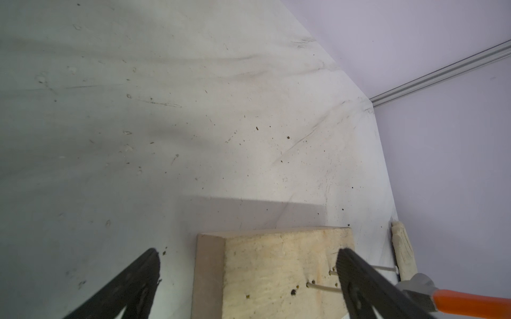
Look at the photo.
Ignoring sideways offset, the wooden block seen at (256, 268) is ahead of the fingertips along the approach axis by 17 millimetres.
